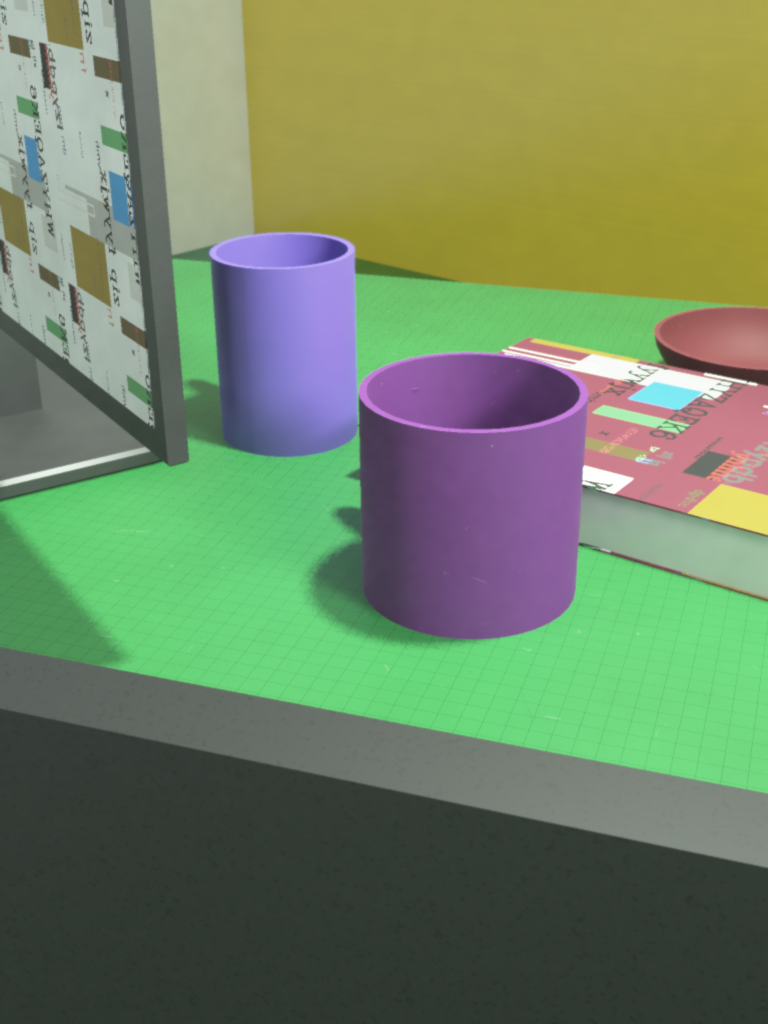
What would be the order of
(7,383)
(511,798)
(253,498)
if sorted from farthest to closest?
(7,383), (253,498), (511,798)

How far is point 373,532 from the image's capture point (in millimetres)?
487

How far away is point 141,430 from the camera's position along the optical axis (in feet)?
1.48

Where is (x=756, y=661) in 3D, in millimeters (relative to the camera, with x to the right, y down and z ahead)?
(138, 55, 466)

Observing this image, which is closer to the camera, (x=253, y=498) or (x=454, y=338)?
(x=253, y=498)

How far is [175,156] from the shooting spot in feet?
15.11

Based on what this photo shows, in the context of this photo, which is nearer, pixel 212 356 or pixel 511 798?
pixel 511 798

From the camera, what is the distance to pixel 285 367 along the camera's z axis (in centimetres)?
61.9

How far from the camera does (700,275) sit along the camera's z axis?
12.230 ft

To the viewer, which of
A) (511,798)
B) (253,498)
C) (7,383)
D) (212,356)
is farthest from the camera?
(212,356)

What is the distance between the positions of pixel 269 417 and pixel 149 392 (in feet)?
0.66

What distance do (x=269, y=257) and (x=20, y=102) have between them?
0.21 meters

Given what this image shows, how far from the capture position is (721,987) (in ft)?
0.74

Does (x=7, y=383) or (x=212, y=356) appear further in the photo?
(x=212, y=356)

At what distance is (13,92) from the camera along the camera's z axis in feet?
1.57

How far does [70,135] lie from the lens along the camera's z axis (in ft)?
1.43

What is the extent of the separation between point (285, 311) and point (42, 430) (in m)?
0.15

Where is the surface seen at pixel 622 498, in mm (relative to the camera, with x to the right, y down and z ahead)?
(100, -6, 530)

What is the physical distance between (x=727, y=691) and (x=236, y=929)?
244mm

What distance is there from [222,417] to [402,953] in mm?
442

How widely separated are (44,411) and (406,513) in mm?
285

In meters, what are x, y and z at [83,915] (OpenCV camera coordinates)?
(-0.065, 0.088, 0.273)

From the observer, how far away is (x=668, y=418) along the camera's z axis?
0.60 m
